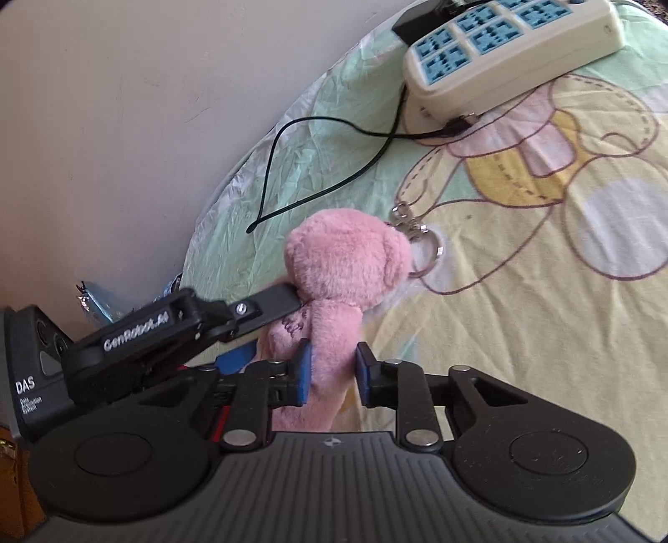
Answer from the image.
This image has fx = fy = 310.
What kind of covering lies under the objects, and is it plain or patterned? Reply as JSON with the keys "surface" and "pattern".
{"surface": "fabric sheet", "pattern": "patterned"}

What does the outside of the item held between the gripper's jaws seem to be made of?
Soft, fluffy plush fabric

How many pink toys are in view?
There is one pink toy in view.

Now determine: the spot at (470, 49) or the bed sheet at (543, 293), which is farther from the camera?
spot at (470, 49)

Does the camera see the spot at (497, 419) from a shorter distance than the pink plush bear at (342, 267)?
Yes

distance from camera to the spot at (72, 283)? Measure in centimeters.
83.3

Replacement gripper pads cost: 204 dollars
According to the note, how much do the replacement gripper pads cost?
204 dollars

